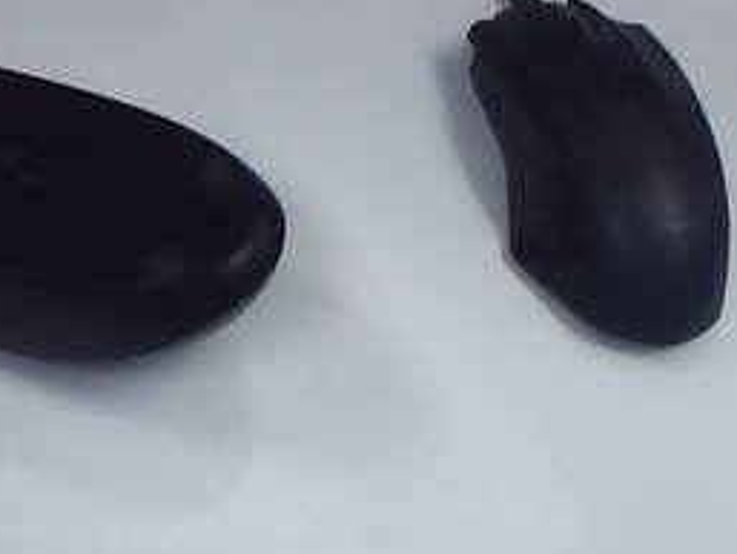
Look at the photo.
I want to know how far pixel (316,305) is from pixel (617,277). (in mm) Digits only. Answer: 80
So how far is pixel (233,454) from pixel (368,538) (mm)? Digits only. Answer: 37
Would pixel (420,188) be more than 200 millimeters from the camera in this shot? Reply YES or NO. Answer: YES
